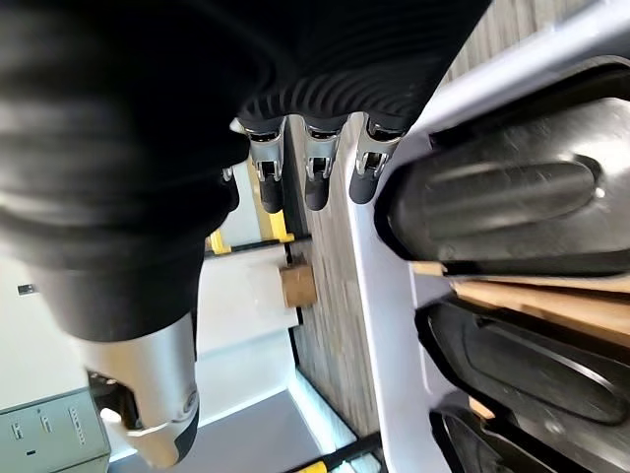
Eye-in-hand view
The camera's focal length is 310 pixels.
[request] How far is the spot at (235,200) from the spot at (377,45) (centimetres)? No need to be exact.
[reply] 5 cm
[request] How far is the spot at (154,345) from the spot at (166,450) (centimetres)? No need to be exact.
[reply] 3 cm
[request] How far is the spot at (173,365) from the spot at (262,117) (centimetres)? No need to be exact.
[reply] 7 cm
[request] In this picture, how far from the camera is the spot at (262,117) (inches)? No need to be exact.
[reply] 4 in
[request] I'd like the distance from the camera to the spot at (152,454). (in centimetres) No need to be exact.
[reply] 8 cm
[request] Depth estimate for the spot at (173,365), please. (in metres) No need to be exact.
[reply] 0.07 m
